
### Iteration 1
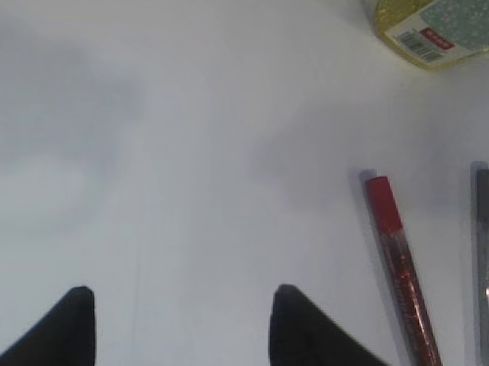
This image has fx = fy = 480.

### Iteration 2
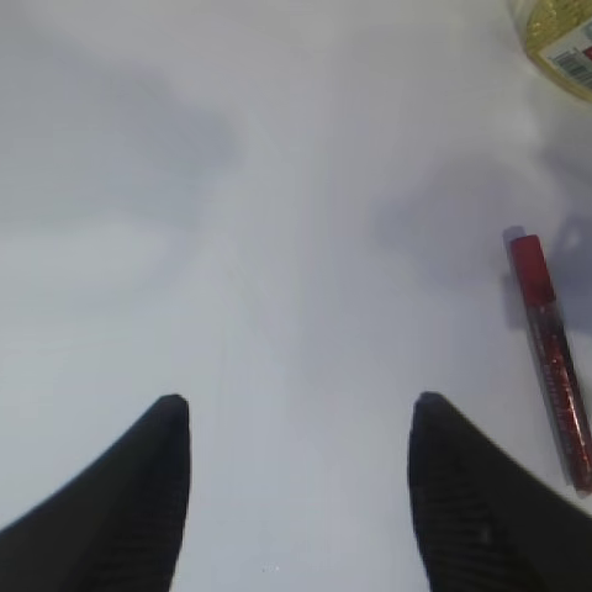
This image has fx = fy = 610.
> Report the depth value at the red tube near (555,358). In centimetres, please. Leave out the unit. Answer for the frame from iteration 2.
28.6
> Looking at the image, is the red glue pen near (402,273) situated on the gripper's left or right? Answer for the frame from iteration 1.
right
